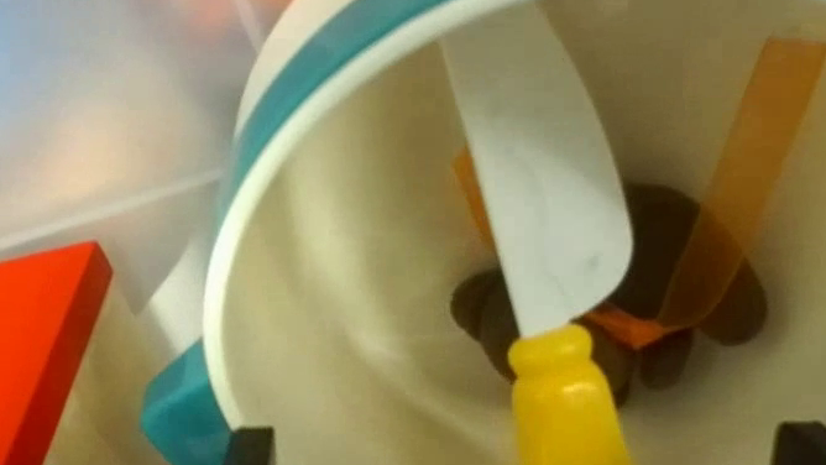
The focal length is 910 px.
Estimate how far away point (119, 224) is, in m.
0.204
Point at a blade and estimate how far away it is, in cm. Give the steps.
Pixel: (533, 127)
Opposite edges: (480, 183), (608, 148)
Apparent span = √((608 − 480)² + (183 − 148)²) = 133 px
Actual span ≈ 2.3 cm
Distance from the camera = focal length × actual span / apparent span = 910 × 2.3 / 133 = 15.7 cm
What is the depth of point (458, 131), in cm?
18.7
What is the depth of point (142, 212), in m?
0.202
